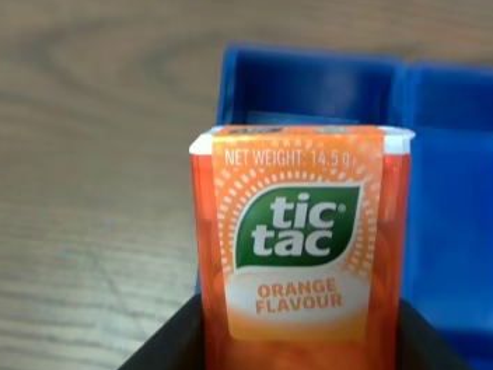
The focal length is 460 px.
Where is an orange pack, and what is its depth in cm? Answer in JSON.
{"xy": [299, 187], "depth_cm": 7.3}
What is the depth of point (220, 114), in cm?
23.0
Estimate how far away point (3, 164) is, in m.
0.301
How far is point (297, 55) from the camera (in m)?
0.243
